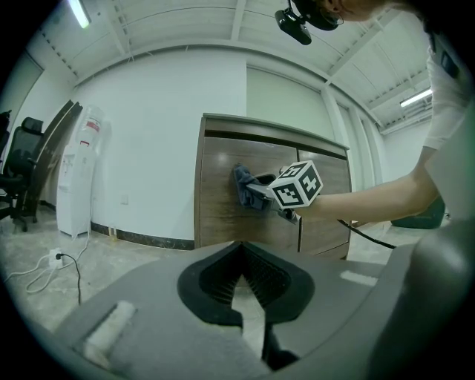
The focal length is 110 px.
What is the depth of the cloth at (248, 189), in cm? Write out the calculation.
Actual size ≈ 14.5 cm
Edges: (241, 164), (255, 209)
Size in the image = sqrt((255 - 241)^2 + (209 - 164)^2) = 47 px
Distance from the camera = focal length * actual size / size in the image = 110 * 14.5 / 47 = 33.9 cm
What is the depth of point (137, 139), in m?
0.77
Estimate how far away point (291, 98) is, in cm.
130.5
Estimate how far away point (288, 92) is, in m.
1.31
